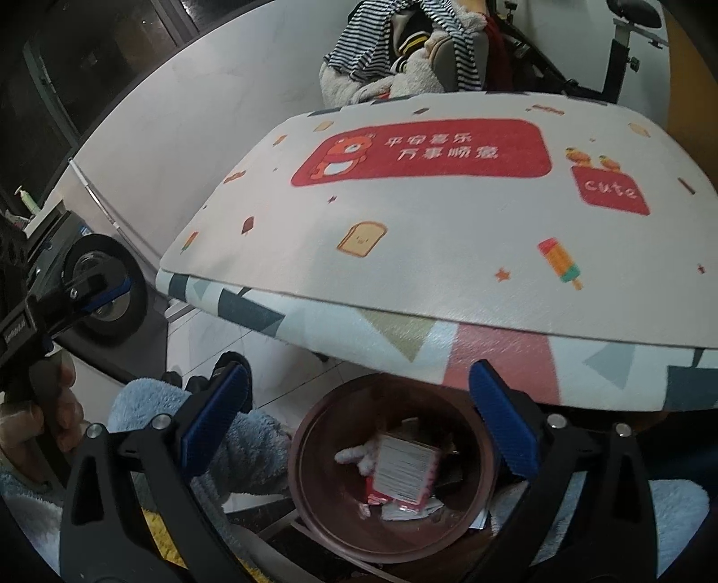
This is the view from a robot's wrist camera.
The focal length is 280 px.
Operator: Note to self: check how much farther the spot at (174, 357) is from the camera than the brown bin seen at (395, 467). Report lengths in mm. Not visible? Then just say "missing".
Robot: 651mm
